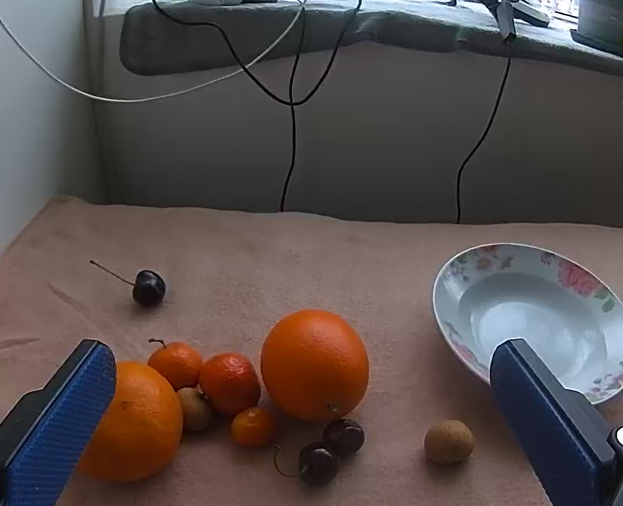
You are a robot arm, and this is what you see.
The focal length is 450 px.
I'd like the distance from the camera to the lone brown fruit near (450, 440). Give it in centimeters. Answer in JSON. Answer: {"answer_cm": 23.4}
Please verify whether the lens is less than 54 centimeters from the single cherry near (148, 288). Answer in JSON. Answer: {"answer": true}
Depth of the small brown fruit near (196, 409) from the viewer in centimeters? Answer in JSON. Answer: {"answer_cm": 25.1}
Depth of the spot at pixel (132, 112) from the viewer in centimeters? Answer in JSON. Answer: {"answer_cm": 53.3}
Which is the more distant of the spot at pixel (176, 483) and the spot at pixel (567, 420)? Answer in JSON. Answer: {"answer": "spot at pixel (176, 483)"}
